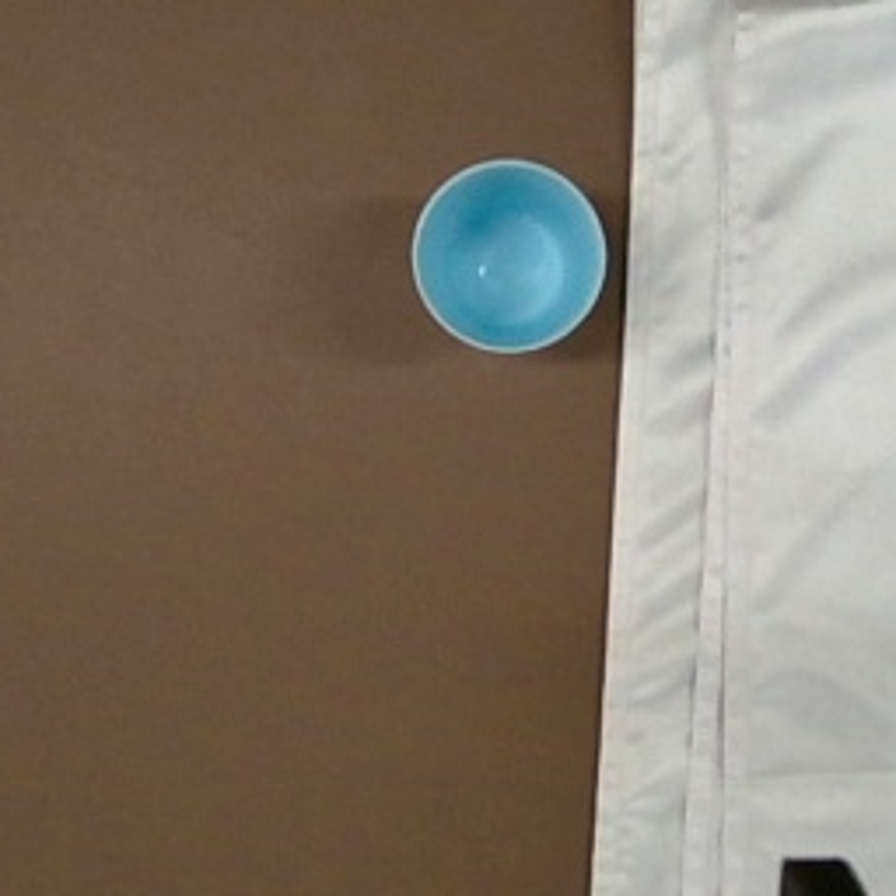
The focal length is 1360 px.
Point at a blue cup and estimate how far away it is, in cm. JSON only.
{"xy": [509, 243], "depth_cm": 60.7}
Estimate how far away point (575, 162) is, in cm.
62.2
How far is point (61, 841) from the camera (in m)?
0.634
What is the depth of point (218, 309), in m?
0.627
